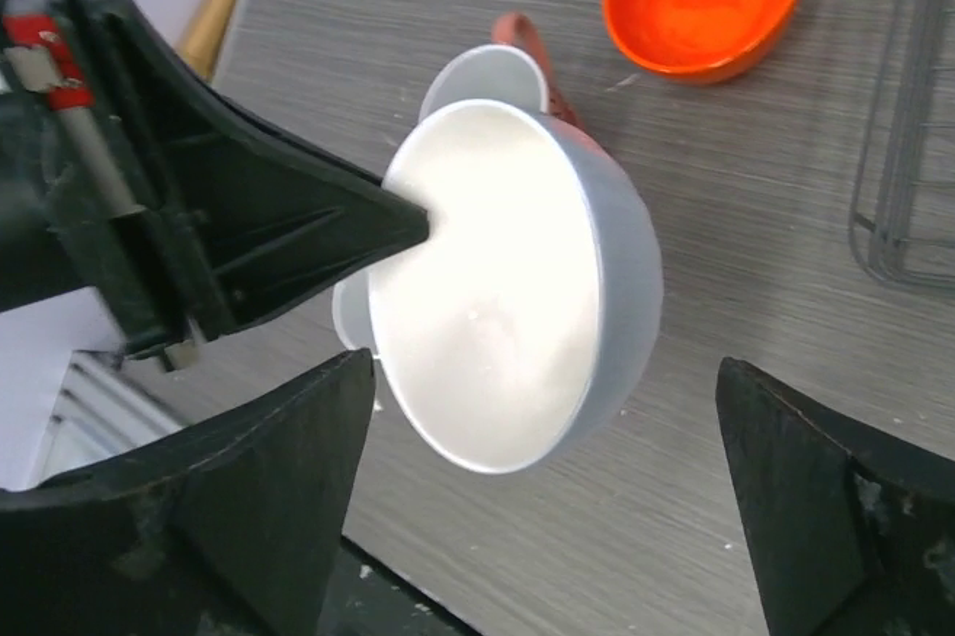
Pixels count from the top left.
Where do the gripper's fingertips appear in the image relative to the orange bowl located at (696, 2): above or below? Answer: below
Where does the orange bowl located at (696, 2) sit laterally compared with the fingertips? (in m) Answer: right 0.087 m
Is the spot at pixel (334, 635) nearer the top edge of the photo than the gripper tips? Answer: no
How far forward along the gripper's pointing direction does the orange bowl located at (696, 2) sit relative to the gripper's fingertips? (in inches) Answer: 11.3 in
